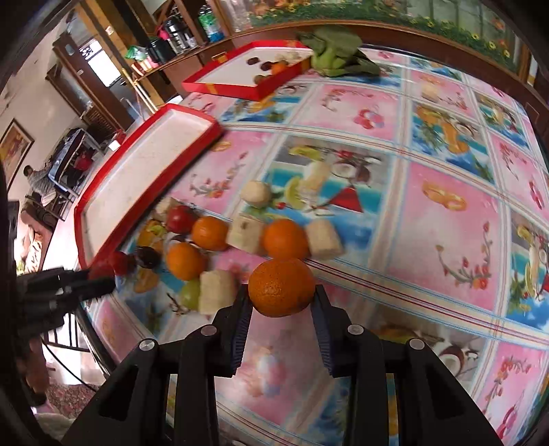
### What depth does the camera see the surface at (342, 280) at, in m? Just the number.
0.161

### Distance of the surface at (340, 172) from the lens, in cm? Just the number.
20.2

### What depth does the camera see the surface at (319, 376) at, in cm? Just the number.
13.3

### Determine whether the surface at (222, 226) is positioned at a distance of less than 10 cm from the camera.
no

